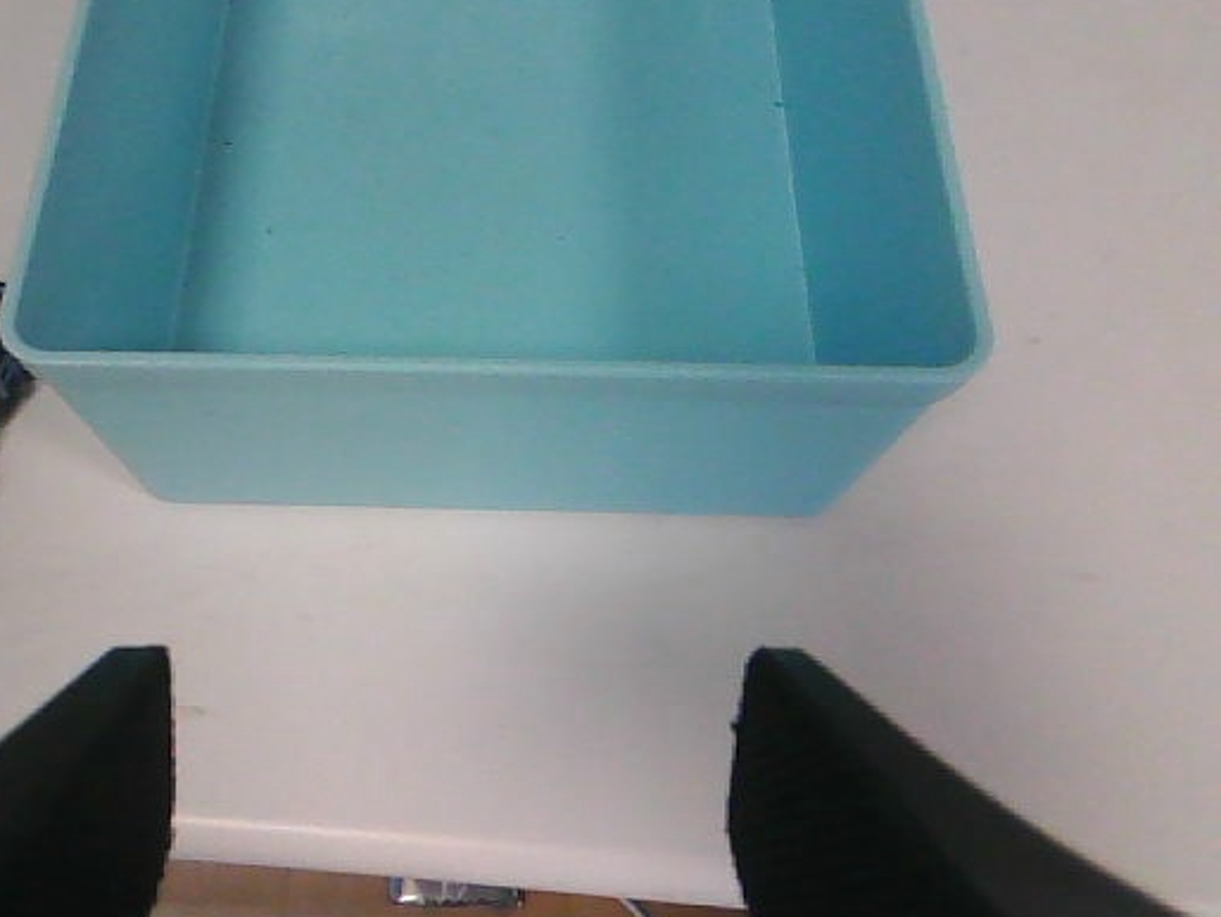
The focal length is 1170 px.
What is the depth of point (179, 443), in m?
0.322
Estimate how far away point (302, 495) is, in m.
0.358
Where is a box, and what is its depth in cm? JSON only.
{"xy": [438, 205], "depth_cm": 41.5}
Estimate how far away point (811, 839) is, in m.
0.097
